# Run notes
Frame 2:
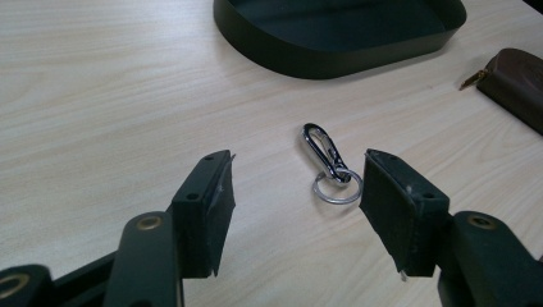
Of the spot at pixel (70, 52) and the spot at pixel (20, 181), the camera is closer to the spot at pixel (20, 181).
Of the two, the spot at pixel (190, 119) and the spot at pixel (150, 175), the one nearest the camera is the spot at pixel (150, 175).
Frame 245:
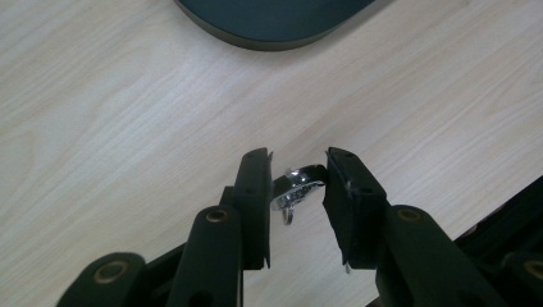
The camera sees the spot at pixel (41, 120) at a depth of 17.8 centimetres.
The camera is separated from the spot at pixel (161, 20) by 17.7 centimetres.
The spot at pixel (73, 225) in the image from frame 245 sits 19.1 centimetres from the camera.
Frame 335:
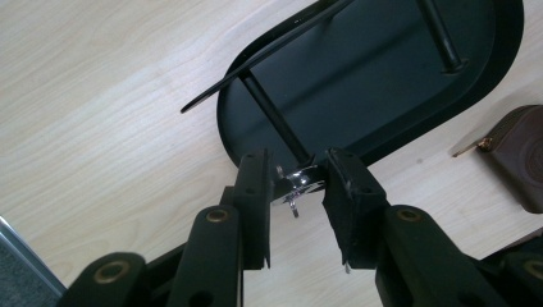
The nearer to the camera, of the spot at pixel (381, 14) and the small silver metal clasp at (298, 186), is the small silver metal clasp at (298, 186).
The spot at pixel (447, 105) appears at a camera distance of 28.5 centimetres.
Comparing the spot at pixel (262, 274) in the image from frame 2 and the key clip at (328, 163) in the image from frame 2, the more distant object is the key clip at (328, 163) in the image from frame 2.
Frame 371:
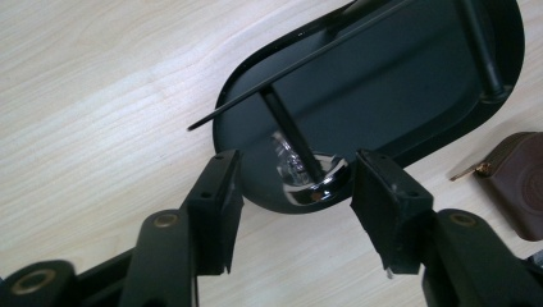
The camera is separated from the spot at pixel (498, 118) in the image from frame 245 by 21.2 centimetres.
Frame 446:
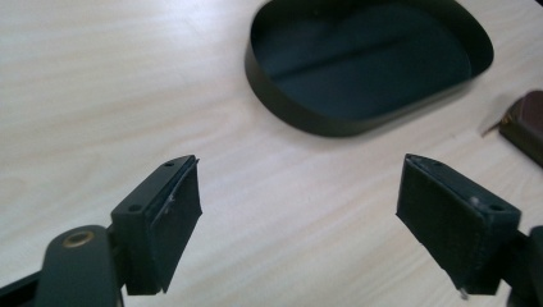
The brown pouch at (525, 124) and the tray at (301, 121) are 22.9 centimetres apart.
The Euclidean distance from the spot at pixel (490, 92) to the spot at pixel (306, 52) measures 22.7 centimetres.
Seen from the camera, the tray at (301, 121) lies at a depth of 22.4 centimetres.
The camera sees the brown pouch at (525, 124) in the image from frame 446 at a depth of 27.0 centimetres.
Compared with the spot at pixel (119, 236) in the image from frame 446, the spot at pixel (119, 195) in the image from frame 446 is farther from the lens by 11.5 centimetres.
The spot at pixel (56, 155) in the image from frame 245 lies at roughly 18.3 centimetres from the camera.
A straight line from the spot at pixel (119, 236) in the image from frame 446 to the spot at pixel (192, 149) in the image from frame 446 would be 14.4 centimetres long.
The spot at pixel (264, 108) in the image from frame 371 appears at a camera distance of 26.0 centimetres.
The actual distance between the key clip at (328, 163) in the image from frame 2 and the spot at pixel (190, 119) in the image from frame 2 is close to 9.4 centimetres.
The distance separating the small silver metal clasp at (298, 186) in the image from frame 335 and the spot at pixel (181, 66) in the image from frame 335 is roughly 20.5 centimetres.
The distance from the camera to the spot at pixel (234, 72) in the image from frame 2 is 21.2 centimetres.
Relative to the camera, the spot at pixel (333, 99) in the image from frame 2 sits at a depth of 22.4 centimetres.
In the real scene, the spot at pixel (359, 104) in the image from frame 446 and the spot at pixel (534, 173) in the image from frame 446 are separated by 19.1 centimetres, point to point.
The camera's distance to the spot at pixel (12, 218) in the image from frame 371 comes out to 25.5 centimetres.
